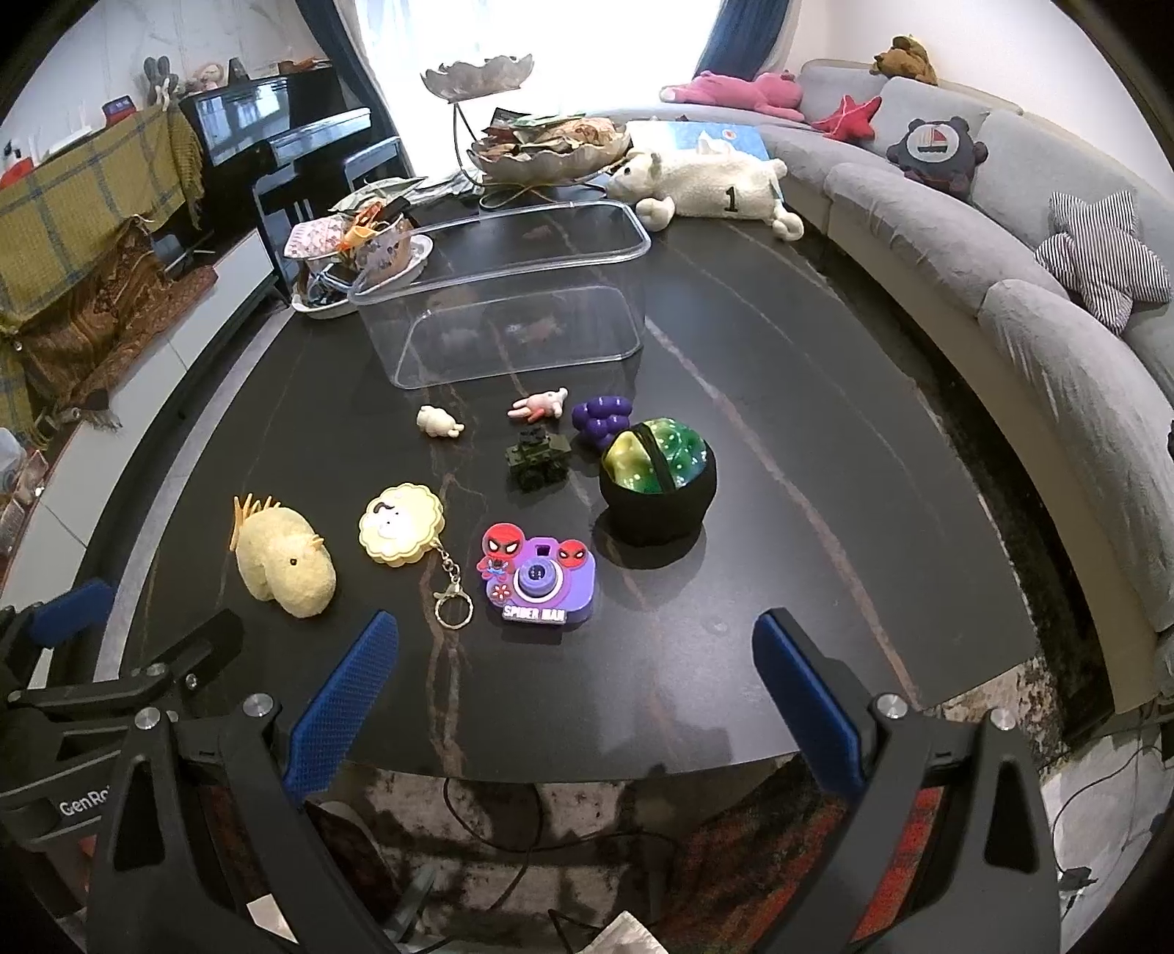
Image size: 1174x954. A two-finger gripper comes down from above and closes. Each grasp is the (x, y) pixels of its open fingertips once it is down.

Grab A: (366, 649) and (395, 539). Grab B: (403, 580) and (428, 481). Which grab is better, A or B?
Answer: B

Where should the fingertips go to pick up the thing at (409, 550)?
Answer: [[399, 583], [430, 479]]

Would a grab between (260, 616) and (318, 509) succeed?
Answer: Yes

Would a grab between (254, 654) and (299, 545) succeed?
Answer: No

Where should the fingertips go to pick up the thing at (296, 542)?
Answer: [[266, 616], [319, 512]]

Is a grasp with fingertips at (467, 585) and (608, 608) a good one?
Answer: Yes

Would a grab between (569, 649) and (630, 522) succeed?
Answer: No

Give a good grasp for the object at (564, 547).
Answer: [[503, 654], [564, 526]]

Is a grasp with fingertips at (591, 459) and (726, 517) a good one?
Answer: Yes

